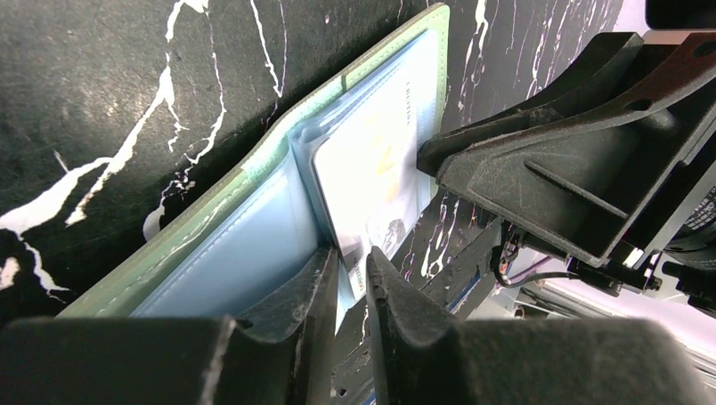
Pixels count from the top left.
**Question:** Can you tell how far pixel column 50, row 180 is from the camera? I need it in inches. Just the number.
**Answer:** 2.8

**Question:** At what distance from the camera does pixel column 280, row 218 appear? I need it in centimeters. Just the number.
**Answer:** 11.8

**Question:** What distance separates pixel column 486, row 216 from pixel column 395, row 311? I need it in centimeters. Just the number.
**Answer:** 28.4

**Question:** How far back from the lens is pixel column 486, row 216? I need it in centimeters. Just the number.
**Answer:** 34.4

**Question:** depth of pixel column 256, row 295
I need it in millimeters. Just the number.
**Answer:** 119

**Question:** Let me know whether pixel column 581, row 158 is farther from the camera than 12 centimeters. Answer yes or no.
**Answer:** Yes

